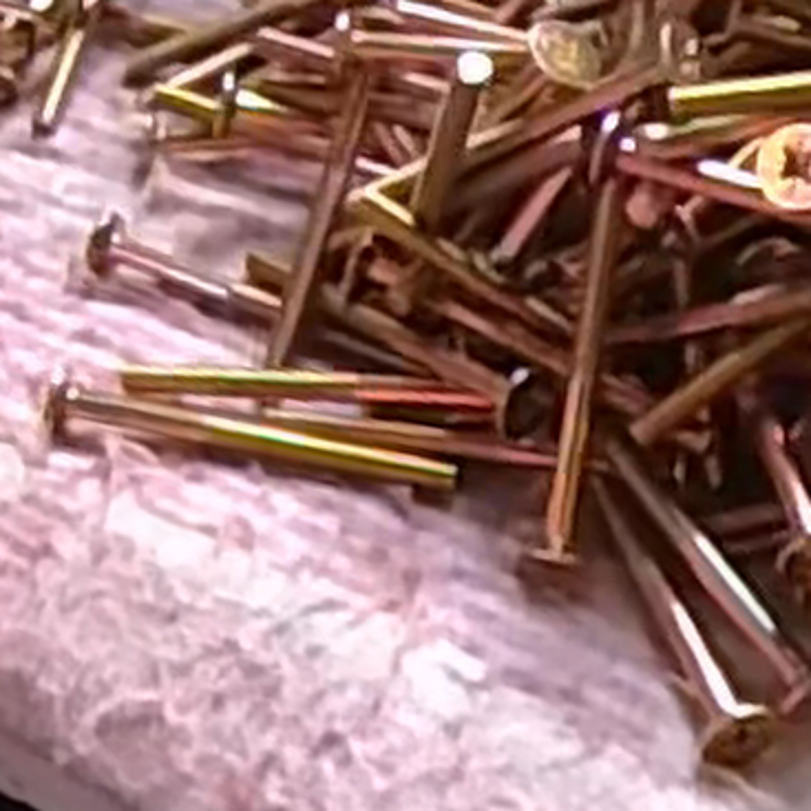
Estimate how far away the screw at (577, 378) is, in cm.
27.6
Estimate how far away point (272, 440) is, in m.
0.293
